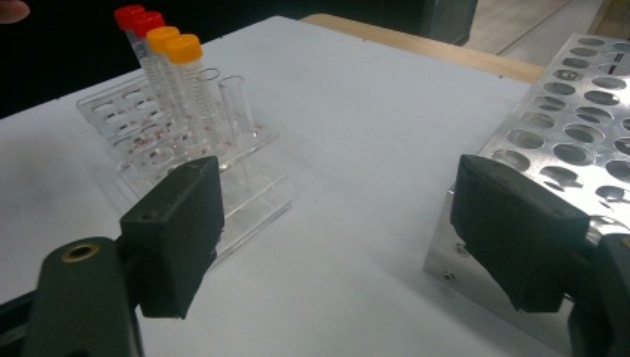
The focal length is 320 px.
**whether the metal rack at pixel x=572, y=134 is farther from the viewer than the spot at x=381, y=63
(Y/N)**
N.

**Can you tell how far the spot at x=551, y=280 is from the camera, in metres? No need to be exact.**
0.07 m.

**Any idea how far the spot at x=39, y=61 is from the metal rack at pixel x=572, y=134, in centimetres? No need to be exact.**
80 cm.

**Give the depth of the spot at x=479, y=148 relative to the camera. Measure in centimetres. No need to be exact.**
29 cm.

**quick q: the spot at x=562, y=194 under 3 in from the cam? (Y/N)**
N.

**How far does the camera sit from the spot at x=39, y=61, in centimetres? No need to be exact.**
60 cm.

